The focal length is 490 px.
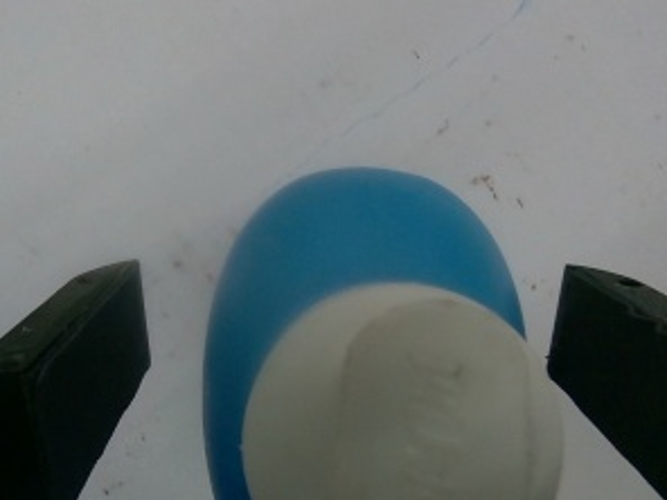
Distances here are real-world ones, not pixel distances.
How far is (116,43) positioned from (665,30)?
0.273 m

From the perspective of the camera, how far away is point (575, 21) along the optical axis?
251 millimetres

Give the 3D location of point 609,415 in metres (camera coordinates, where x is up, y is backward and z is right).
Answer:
(-0.028, -0.085, 0.046)

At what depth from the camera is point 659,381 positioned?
75 mm

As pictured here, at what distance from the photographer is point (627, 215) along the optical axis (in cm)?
24.9

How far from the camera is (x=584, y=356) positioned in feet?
0.298

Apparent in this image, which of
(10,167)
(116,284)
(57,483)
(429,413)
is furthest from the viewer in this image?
(10,167)

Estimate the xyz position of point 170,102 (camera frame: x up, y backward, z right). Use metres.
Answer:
(0.073, -0.235, -0.081)

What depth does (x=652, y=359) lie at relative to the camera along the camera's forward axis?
0.250 ft

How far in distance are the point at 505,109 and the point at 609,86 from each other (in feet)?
0.174

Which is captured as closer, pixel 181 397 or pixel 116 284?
pixel 116 284

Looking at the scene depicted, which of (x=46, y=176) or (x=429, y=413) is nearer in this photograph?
(x=429, y=413)

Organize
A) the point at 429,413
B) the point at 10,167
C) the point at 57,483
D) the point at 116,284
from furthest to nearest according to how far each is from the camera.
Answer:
1. the point at 10,167
2. the point at 116,284
3. the point at 57,483
4. the point at 429,413

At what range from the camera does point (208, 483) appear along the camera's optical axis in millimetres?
230

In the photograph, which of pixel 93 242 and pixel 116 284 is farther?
pixel 93 242

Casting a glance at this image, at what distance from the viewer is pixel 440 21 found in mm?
246

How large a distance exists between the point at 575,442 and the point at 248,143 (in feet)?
0.704

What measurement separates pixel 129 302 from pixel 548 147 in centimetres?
22.1

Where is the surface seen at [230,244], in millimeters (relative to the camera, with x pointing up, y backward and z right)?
(3, -234, -50)

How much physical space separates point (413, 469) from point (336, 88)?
0.223 metres

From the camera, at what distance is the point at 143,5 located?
0.775 ft

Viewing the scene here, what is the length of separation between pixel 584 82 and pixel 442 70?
0.071 meters

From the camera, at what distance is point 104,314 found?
0.079 m
